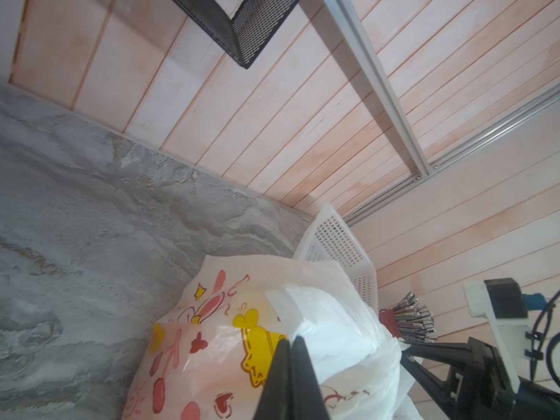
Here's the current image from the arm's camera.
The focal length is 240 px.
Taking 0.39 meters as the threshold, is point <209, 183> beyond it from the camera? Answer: Yes.
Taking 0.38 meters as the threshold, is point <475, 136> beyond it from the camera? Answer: Yes.
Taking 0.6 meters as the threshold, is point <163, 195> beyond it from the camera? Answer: No.
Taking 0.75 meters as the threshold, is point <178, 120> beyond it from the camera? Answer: No.
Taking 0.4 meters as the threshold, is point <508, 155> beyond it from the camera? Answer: Yes.
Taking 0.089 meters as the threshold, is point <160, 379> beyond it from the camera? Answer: Yes.
